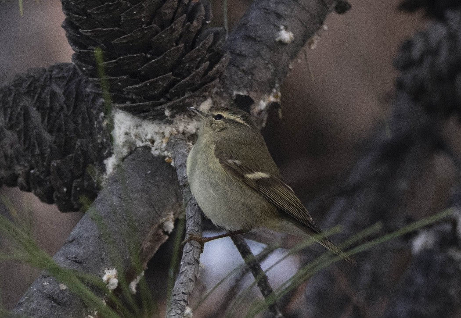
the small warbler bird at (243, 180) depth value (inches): 12.9
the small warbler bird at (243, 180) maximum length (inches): 3.8
